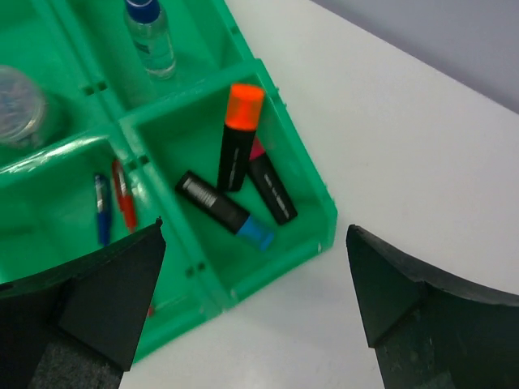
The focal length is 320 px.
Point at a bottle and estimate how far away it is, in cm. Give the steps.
Location: (150, 33)
Endpoints: (133, 41), (169, 34)
Size in pixels = √((169 − 133)² + (41 − 34)²) = 37 px
Actual size ≈ 2.8 cm
Distance from the camera = focal length × actual size / size in pixels = 320 × 2.8 / 37 = 24.2 cm
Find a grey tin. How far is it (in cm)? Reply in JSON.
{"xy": [16, 106], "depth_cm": 23.7}
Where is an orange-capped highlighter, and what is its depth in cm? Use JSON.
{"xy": [236, 138], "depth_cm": 27.1}
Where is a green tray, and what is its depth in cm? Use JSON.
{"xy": [323, 212], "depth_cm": 26.4}
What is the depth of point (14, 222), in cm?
24.7
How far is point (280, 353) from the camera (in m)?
0.323
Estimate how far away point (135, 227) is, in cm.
29.5
